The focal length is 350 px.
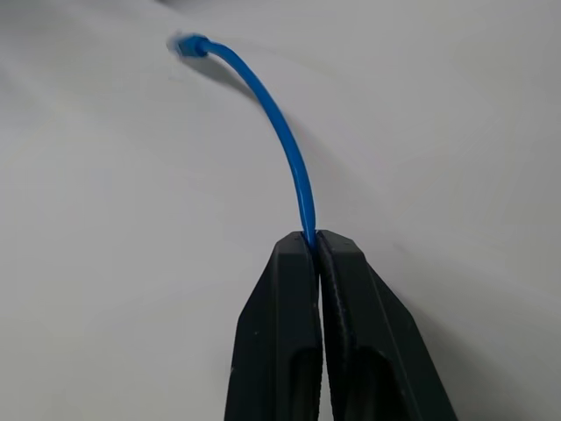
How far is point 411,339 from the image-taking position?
0.207ft

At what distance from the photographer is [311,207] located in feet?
0.330

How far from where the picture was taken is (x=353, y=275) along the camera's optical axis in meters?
0.072

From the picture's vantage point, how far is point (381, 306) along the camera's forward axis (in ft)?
0.219

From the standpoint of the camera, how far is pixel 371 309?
65mm

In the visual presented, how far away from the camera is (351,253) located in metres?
0.079

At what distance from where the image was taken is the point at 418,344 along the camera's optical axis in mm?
63

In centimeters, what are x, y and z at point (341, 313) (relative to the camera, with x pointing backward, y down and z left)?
(-6.5, 1.9, -1.2)

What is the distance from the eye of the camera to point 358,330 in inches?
2.42

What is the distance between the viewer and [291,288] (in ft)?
0.230
